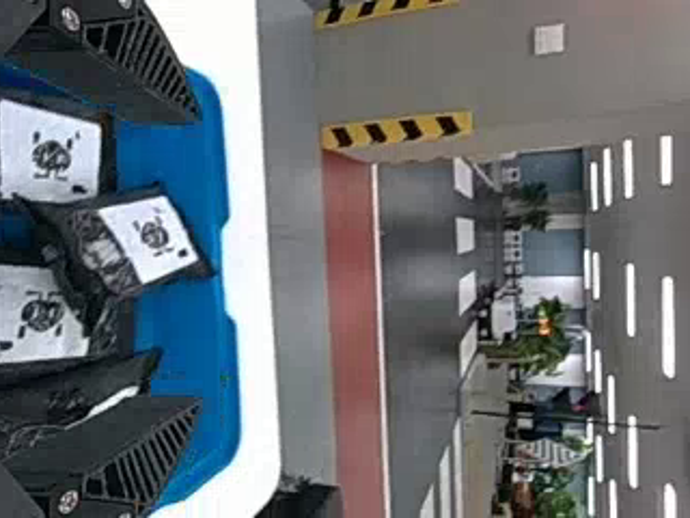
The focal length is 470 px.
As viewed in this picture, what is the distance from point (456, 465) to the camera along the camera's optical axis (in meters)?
5.80

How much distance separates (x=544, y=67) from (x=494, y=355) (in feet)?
22.91

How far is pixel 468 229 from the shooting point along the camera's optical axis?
7799 mm

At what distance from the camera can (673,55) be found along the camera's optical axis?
6.040 feet

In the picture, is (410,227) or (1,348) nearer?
(1,348)

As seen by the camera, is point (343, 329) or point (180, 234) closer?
point (180, 234)

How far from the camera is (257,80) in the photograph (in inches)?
23.48

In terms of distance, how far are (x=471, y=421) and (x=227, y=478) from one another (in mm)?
6857

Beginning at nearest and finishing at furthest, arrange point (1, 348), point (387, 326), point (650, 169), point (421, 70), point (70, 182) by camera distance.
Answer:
point (1, 348)
point (70, 182)
point (421, 70)
point (387, 326)
point (650, 169)

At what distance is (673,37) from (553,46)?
1.547 ft

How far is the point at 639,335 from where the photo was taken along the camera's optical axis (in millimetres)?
7082

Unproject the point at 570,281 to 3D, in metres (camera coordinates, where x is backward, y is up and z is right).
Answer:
(-13.129, -0.656, 6.525)

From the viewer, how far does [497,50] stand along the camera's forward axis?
2118 millimetres

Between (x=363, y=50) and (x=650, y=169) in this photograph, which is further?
(x=650, y=169)

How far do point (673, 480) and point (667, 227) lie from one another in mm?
3057

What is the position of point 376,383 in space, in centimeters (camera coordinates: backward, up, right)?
(-332.8, -88.3, 22.8)

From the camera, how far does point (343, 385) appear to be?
281.5cm

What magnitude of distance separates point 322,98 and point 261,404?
2152 mm

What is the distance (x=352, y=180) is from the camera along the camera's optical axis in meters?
3.04

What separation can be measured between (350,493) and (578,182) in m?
11.32

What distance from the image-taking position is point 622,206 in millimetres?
8358

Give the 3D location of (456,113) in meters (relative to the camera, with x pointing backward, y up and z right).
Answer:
(-2.204, 0.697, 0.533)

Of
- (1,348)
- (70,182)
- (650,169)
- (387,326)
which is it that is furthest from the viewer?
(650,169)
